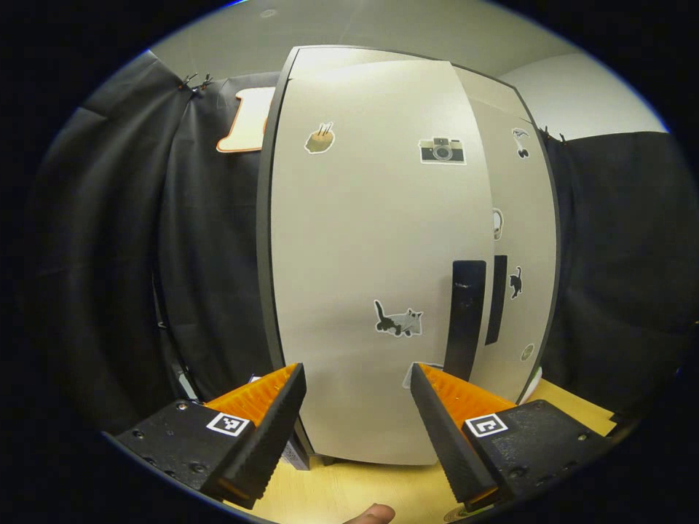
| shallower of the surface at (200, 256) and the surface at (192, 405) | The surface at (192, 405) |
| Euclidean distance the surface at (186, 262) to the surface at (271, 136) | 50.4 cm |
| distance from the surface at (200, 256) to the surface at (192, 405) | 62.3 cm |
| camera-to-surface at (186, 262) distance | 54.7 cm |
